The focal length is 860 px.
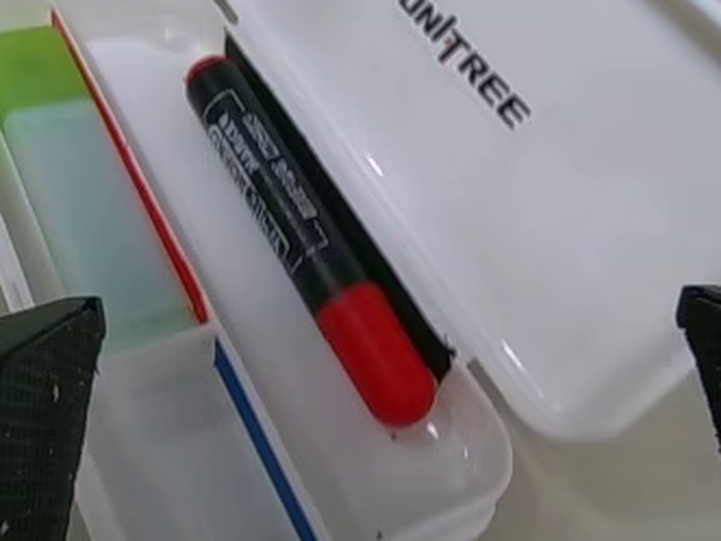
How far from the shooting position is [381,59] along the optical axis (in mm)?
229

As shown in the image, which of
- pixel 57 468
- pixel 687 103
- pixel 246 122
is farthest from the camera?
pixel 246 122

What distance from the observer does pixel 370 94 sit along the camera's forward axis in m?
0.23

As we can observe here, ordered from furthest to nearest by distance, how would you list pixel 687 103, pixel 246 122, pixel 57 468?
pixel 246 122
pixel 687 103
pixel 57 468

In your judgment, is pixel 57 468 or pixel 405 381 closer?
pixel 57 468

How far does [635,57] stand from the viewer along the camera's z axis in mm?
169

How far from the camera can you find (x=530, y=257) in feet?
0.63

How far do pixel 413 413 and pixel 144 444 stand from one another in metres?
0.06

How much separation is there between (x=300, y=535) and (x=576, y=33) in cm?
12.0

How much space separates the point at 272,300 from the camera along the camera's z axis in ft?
0.74

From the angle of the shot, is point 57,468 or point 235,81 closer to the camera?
point 57,468

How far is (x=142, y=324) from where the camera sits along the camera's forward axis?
199 millimetres

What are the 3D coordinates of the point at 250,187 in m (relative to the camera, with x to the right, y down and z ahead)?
(-0.029, -0.022, 0.226)

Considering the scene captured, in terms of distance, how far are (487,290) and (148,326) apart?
0.08m

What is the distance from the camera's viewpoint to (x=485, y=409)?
0.658ft

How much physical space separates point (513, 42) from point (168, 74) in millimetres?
125

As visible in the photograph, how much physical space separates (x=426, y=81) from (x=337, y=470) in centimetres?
9.8

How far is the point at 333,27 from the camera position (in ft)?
0.80

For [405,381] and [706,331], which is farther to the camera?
[405,381]

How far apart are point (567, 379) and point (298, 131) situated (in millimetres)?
98

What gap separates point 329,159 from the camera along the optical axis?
9.15 inches

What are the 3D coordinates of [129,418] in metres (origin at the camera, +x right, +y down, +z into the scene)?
(-0.053, 0.034, 0.196)

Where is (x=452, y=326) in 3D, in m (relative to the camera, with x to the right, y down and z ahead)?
(0.022, 0.013, 0.205)
